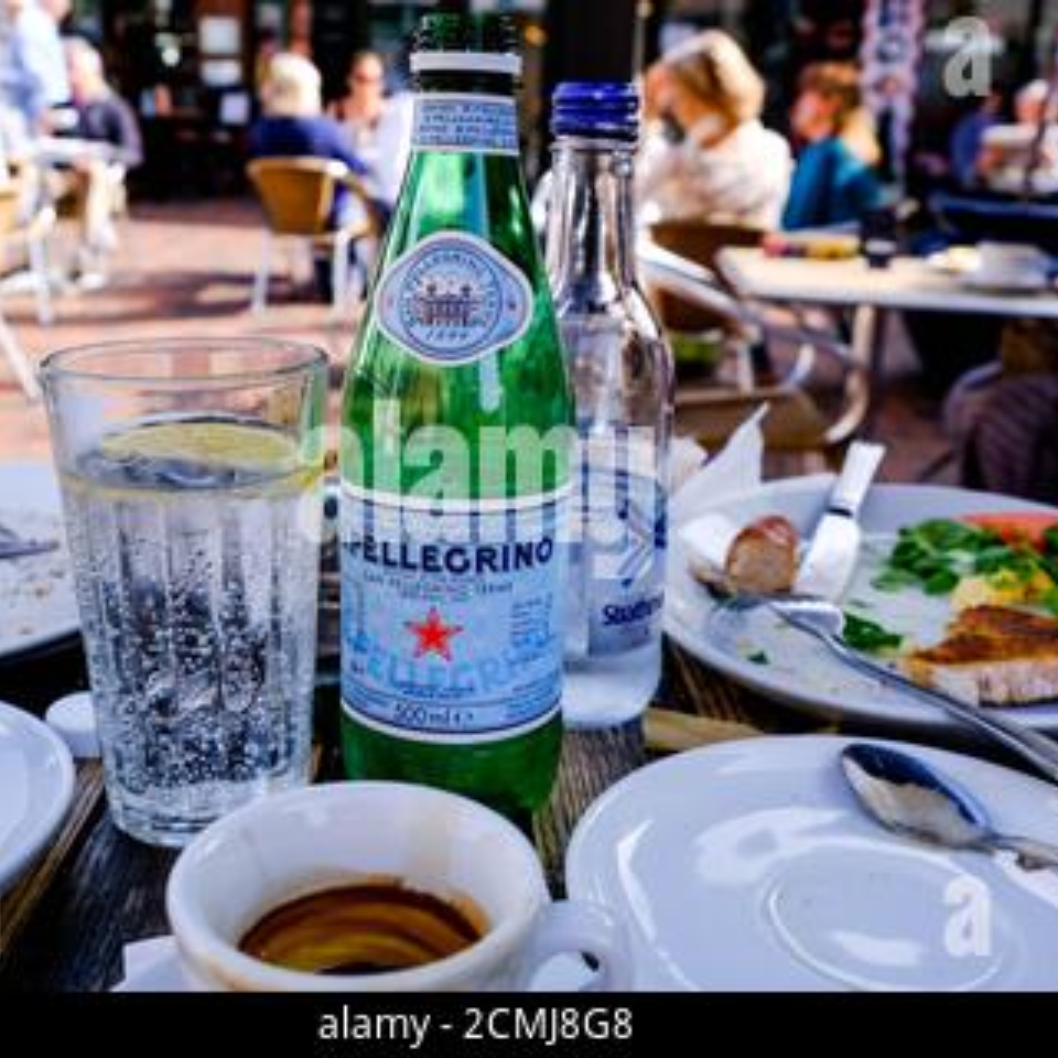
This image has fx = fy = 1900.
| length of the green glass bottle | 8.7 inches |
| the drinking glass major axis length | 5.4 inches |
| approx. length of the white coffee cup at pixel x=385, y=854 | 4.2 inches |
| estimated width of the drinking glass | 2.7 inches |
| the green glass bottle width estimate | 2.6 inches |
